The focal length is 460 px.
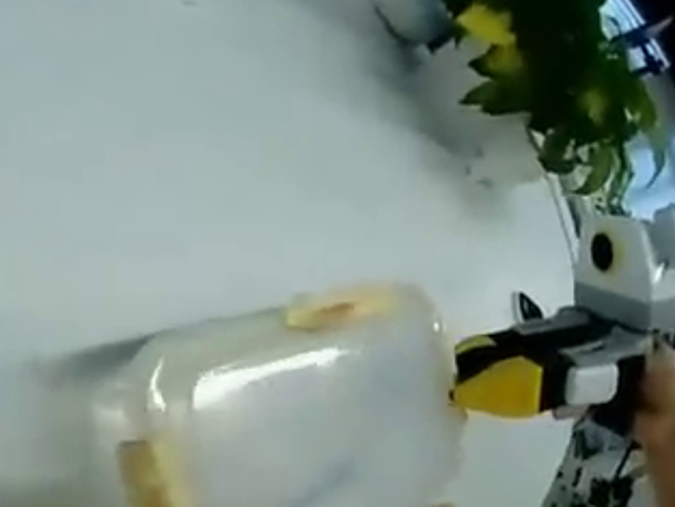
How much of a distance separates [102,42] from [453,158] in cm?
45.4

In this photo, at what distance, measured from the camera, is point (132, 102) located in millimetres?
220

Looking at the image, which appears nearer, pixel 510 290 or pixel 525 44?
pixel 525 44

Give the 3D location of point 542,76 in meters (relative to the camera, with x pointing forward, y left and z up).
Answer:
(0.434, -0.234, 0.193)

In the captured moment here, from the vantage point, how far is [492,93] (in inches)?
18.07

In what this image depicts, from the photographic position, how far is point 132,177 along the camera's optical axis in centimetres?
20.4

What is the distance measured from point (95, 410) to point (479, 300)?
42.0 cm

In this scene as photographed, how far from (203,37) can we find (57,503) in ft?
0.97

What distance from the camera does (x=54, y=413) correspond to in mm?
141

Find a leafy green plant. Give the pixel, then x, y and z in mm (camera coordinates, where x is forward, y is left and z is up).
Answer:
(548, 42), at (411, -240, 225)

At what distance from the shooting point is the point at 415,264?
39.1 cm

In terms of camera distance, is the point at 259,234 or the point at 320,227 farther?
the point at 320,227

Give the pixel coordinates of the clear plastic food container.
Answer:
(290, 428)

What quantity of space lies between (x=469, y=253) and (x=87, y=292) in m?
0.42

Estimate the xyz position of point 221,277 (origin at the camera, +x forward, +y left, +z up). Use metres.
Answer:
(0.227, 0.059, -0.012)

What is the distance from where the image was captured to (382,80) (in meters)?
0.49

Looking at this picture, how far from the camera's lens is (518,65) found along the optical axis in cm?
42.8

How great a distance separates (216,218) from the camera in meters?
0.24

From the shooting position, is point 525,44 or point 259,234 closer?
point 259,234
